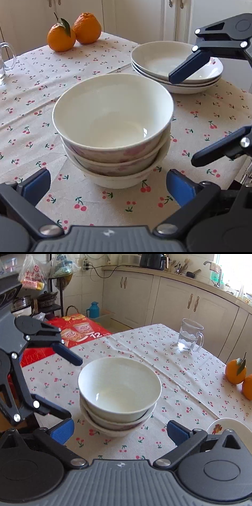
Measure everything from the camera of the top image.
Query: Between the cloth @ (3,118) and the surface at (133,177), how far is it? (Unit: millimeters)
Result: 260 mm
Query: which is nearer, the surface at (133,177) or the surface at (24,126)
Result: The surface at (133,177)
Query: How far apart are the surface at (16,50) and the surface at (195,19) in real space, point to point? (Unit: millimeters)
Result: 1046 mm
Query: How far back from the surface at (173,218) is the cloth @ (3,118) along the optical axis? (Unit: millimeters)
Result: 234 mm
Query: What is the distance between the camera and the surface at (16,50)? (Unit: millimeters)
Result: 1023 mm
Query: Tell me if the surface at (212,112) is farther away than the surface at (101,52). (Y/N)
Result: N
